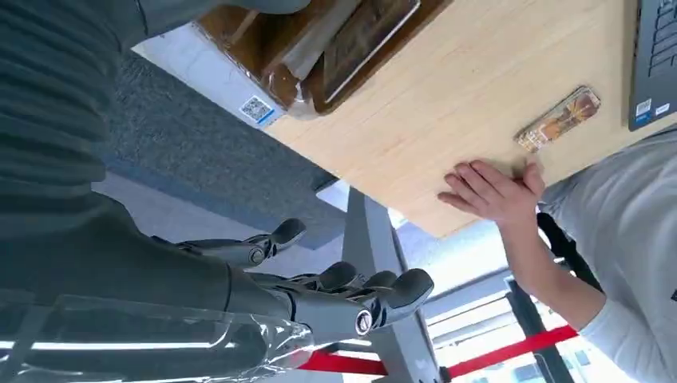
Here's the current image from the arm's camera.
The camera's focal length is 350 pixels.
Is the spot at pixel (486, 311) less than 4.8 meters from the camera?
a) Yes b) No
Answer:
a)
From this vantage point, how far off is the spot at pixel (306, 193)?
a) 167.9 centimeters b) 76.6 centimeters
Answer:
a)
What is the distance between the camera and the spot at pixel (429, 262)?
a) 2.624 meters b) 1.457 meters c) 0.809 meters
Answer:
a)
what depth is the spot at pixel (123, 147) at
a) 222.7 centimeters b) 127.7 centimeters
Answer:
b)
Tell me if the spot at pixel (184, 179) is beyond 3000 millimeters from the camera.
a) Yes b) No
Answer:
b)
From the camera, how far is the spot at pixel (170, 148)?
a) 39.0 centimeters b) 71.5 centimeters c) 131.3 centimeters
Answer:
c)
